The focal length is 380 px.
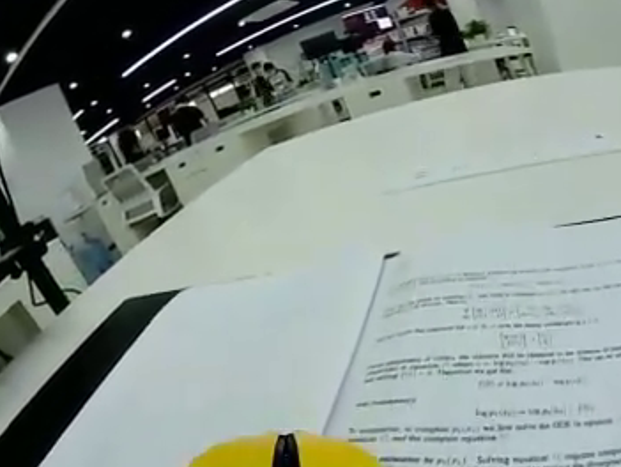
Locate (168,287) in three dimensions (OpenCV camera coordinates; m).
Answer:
(-0.142, 0.053, 0.354)

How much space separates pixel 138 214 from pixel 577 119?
3196mm

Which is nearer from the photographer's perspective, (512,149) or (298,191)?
(512,149)

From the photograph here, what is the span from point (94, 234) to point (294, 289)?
4.198 m

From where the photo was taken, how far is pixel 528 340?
0.125 meters

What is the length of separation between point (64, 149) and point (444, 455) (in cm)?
518.9

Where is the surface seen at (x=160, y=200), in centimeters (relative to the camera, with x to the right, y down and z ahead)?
(-124.3, -29.3, 293.5)

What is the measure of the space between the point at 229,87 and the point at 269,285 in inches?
233.07

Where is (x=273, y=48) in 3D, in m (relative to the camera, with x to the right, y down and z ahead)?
(-0.556, -3.112, 5.703)

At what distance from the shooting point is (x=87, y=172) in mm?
3377

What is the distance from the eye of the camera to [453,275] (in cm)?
18.3

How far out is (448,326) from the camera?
15.2 cm

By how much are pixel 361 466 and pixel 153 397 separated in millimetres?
159

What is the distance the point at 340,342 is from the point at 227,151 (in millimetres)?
2474

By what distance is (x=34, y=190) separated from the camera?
11.849ft

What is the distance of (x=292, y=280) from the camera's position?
0.838 feet

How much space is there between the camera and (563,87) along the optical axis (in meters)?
0.541

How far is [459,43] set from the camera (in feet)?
11.838

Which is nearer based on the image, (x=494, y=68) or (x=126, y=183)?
(x=126, y=183)

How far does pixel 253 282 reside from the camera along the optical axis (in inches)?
11.19

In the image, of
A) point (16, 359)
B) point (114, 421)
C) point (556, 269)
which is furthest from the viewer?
point (16, 359)

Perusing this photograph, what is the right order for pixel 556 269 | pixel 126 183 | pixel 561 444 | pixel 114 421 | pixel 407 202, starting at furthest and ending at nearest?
pixel 126 183
pixel 407 202
pixel 114 421
pixel 556 269
pixel 561 444

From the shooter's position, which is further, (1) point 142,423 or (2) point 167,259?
(2) point 167,259
